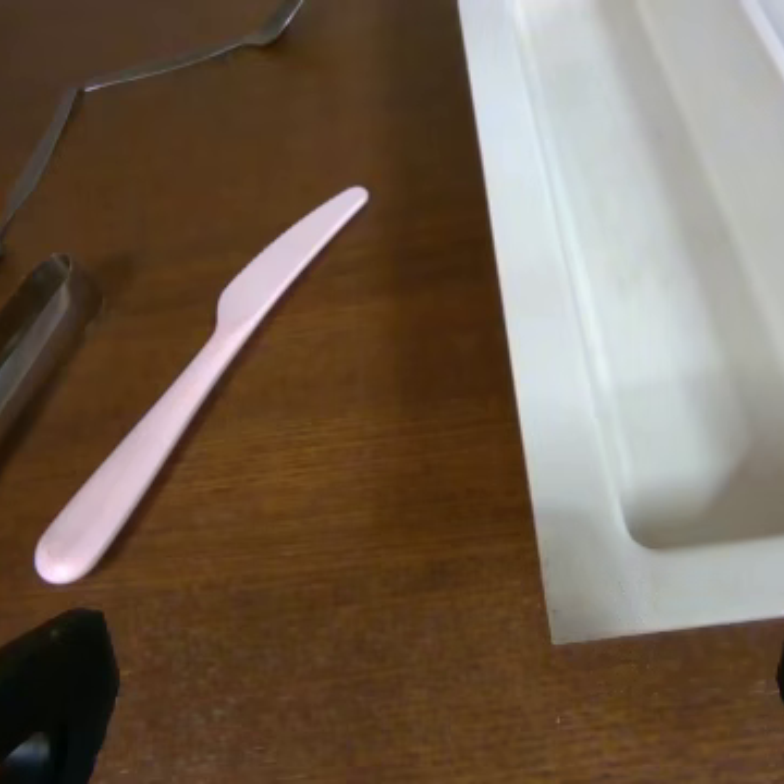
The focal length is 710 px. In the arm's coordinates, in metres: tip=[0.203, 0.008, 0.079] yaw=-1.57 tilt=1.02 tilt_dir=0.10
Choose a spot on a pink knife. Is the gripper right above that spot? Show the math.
Pink knife: at (90, 521)
Where the gripper would land: (509, 731)
Error right in the picture ≈ -0.128 m
Error up in the picture ≈ 0.060 m
Picture right, in the arm's axes = (cos(yaw), sin(yaw)) = (cos(-1.57), sin(-1.57)) = (0.001, -1.000)
Picture up, in the arm's axes = (-sin(yaw), cos(yaw)) = (1.000, 0.001)
Move = error right × picture right + error up × picture up = -0.128 × (0.001, -1.000) + 0.060 × (1.000, 0.001) = (0.060, 0.128) m
Target = tip + move = (0.203, 0.008) + (0.060, 0.128) = (0.263, 0.136) m
Distance to move = √(0.060² + 0.128²) = 0.141 m
Lined up (within 0.02 m)? 0.141 ≥ 0.02, so no
